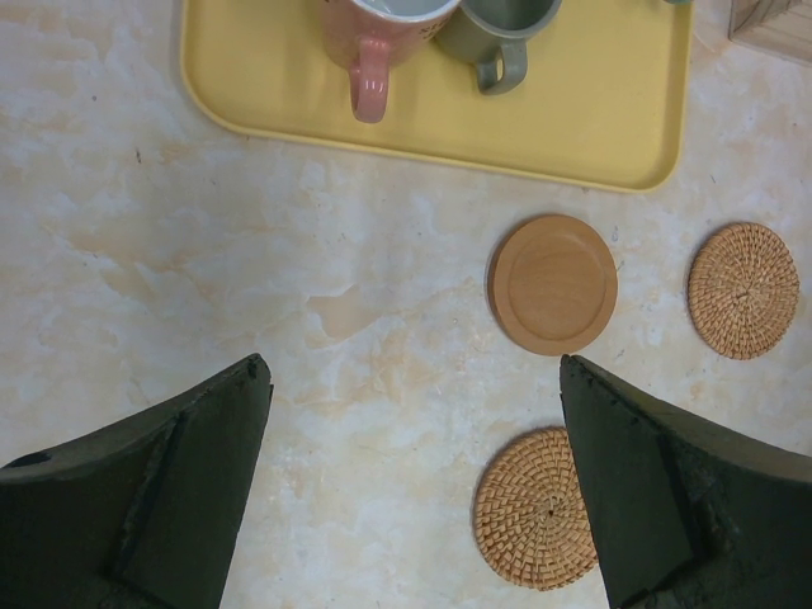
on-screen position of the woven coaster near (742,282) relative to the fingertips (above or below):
Above
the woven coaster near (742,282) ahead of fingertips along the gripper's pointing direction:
162 millimetres
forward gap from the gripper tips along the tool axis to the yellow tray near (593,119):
219 millimetres
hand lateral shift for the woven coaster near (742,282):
236 millimetres right
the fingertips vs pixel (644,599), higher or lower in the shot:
Higher
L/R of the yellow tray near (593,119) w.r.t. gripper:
Right
